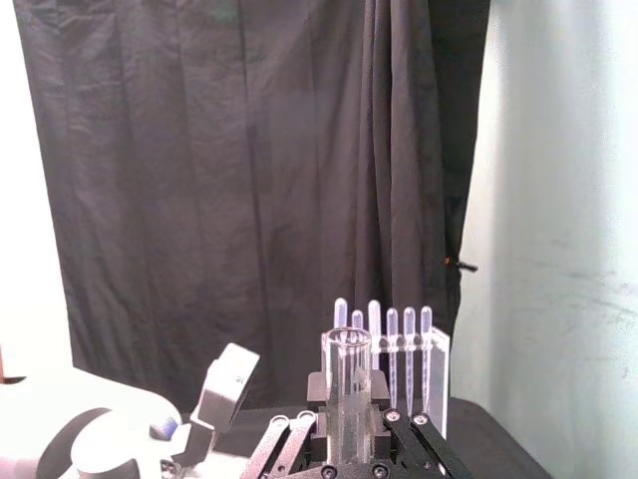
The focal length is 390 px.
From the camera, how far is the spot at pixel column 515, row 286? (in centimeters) Approximately 107.0cm
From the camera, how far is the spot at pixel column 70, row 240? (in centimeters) Approximately 122.0cm
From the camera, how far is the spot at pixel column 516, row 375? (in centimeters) Approximately 107.0cm
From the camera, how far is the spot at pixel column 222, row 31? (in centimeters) Approximately 110.1cm
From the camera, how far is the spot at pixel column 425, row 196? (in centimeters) Approximately 81.9cm
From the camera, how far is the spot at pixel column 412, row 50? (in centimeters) Approximately 81.0cm
